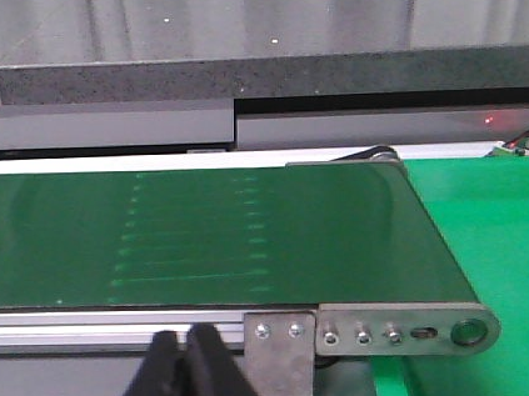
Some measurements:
<question>Does the TCP fall short of the green tray at [497, 296] after 20 in along its heading?</question>
<answer>no</answer>
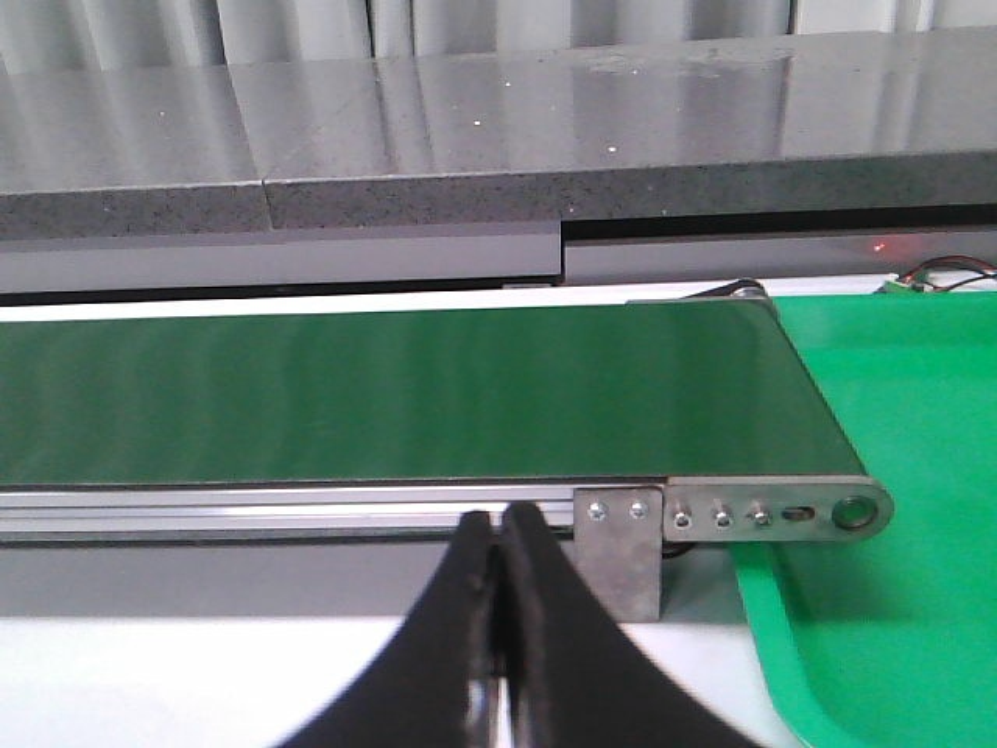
<question>Does the TCP fall short of the green tray at [904, 624] after 10 in along its heading?</question>
<answer>no</answer>
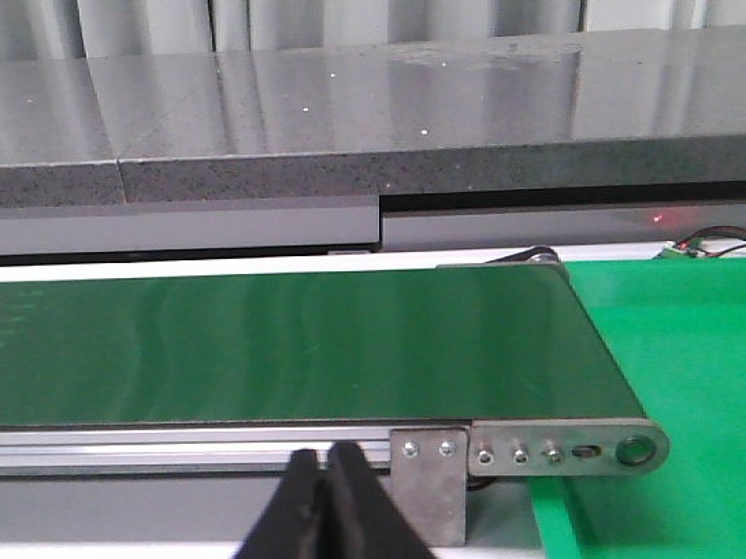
<question>Does the TCP fall short of the green conveyor belt at [229, 343] after 20 in along its heading?</question>
<answer>no</answer>
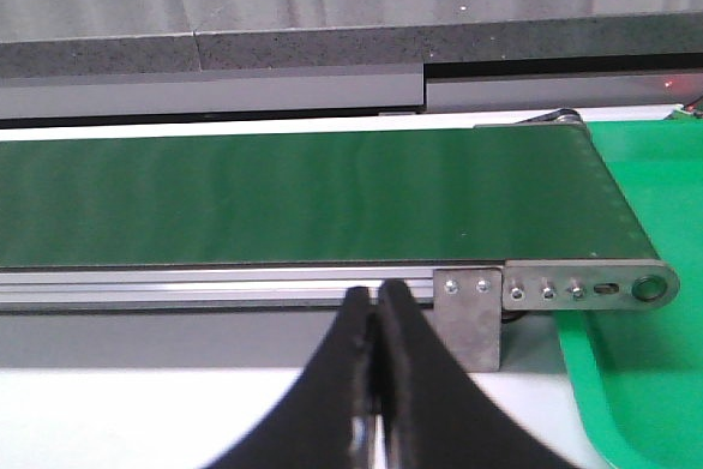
<question>Does the TCP fall short of the green belt at [292, 193] after 5 in along its heading?</question>
<answer>yes</answer>
